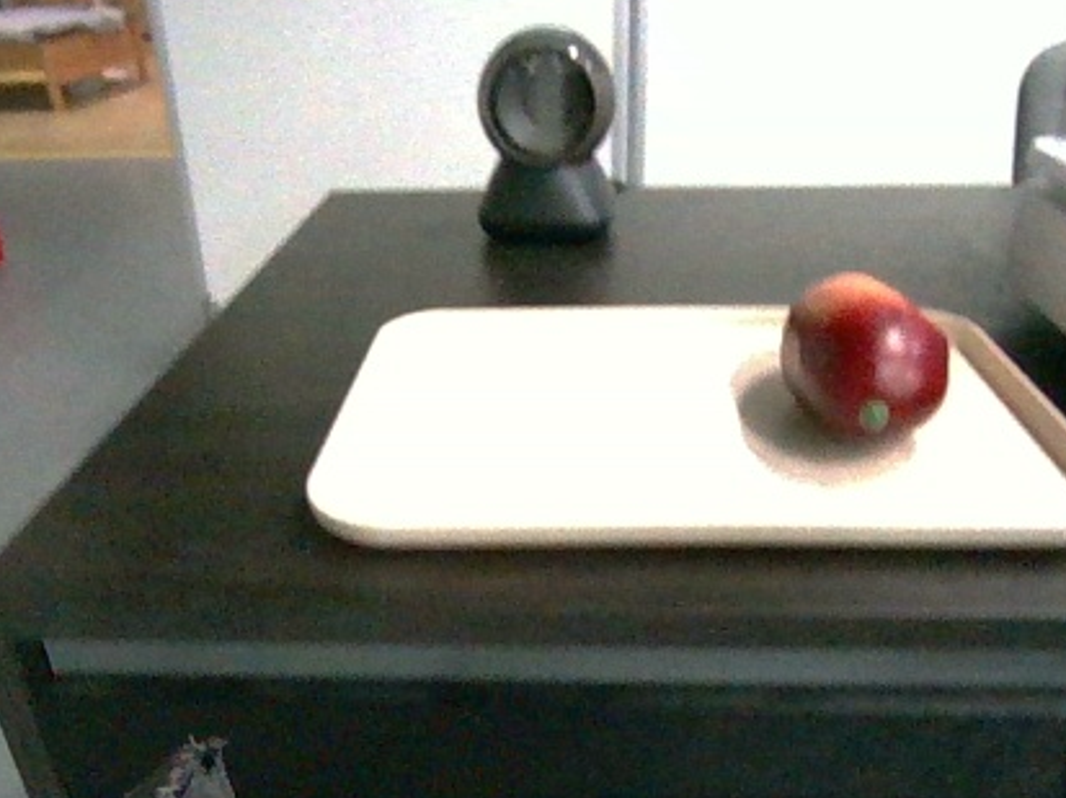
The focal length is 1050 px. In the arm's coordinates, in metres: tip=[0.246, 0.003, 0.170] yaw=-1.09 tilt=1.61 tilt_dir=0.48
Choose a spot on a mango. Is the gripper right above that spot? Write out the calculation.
Mango: at (863, 357)
Where the gripper would land: below the picture
Gap right in the picture ~ 0.117 m
Gap up in the picture ~ 0.316 m
Picture right, in the arm's axes = (cos(yaw), sin(yaw)) = (cos(-1.09), sin(-1.09)) = (0.462, -0.887)
Picture up, in the arm's axes = (-sin(yaw), cos(yaw)) = (0.887, 0.462)
Move = gap right * picture right + gap up * picture up = 0.117 * (0.462, -0.887) + 0.316 * (0.887, 0.462) = (0.334, 0.042) m
Goal = tip + move = (0.246, 0.003) + (0.334, 0.042) = (0.580, 0.045) m
Length of the move = sqrt(0.334**2 + 0.042**2) = 0.337 m
Lined up (within 0.02 m)? 0.337 >= 0.02, so no
